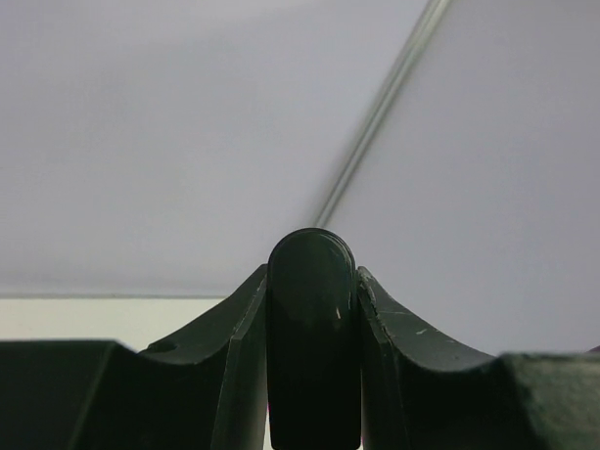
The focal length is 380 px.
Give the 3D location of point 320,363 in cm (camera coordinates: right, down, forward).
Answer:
(0.6, 4.0, 11.1)

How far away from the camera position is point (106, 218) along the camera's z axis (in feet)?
2.085

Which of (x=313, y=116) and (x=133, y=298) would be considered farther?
(x=313, y=116)

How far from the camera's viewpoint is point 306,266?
11.5cm

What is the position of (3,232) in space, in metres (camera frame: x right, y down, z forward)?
(-0.425, 0.010, 0.553)

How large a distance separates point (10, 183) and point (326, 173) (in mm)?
602

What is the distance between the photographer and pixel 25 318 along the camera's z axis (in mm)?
547

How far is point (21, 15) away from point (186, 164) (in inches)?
11.54

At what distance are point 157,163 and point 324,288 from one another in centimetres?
59.3

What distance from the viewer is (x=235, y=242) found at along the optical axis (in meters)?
0.843

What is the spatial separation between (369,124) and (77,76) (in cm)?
60.3

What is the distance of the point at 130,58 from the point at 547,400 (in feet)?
2.023

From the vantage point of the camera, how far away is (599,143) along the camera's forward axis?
60.7 cm

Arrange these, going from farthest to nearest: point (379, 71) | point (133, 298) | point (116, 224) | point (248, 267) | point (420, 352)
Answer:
1. point (248, 267)
2. point (379, 71)
3. point (133, 298)
4. point (116, 224)
5. point (420, 352)

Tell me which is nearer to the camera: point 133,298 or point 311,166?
point 133,298

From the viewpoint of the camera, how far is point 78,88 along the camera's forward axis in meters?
0.516

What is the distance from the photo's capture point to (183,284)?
2.671ft

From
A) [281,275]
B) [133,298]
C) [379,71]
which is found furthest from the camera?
[379,71]

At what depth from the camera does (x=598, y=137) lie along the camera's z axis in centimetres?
60.9

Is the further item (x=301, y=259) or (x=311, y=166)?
(x=311, y=166)

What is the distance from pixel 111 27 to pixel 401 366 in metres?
0.586

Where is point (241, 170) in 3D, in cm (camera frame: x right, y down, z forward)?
(-11.5, -10.6, 75.3)

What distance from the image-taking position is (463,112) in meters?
0.768
